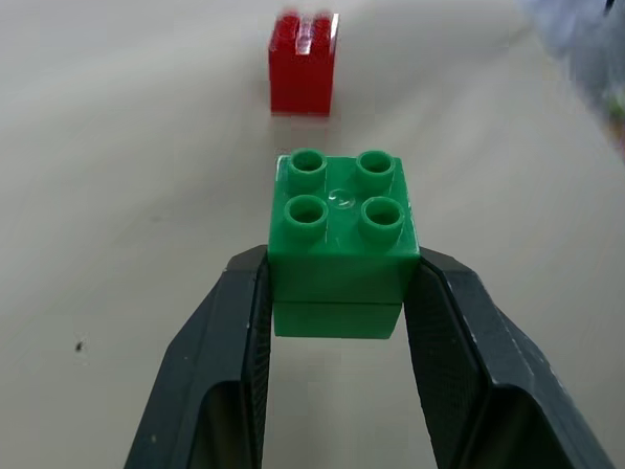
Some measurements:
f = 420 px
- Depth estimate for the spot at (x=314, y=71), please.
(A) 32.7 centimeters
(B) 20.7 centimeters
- (B)
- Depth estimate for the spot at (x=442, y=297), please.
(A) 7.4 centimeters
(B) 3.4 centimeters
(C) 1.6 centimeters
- (A)
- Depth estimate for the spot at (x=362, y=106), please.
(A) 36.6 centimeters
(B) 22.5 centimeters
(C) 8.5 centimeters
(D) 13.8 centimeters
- (B)
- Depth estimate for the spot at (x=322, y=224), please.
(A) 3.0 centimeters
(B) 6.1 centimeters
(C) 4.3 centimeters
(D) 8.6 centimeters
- (D)
